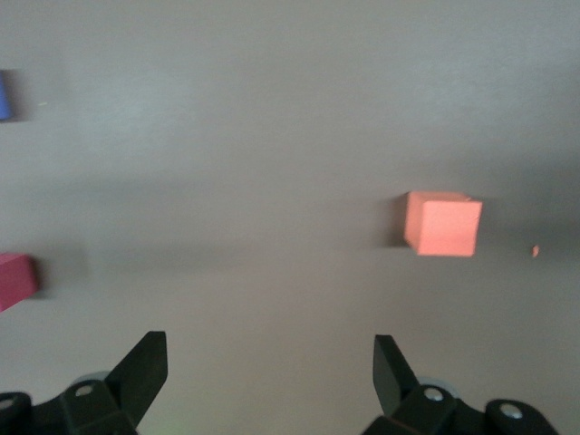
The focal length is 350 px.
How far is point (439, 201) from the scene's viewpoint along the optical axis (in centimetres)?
36.4

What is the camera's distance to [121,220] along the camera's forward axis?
18.16 inches

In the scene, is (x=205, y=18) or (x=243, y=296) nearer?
(x=205, y=18)

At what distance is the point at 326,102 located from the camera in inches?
16.01

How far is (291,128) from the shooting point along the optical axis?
41.6 cm

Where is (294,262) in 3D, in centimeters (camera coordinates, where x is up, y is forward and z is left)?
(-5.3, 45.8, -0.3)

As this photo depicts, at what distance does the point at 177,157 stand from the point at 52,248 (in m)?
0.226

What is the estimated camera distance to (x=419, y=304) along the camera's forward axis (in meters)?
0.460

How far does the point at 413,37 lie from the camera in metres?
0.383

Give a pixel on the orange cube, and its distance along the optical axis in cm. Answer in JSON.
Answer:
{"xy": [443, 224], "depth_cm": 36.9}

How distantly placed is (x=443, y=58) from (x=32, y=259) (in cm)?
58.8

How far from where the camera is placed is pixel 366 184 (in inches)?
16.79

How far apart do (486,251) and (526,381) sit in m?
0.203

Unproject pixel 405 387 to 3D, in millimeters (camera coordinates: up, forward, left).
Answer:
(-55, 115, -37)

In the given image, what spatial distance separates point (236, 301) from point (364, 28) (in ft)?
1.211

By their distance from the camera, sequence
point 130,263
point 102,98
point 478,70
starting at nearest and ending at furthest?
1. point 478,70
2. point 102,98
3. point 130,263

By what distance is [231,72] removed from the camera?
0.406 m

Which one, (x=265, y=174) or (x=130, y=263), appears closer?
(x=265, y=174)
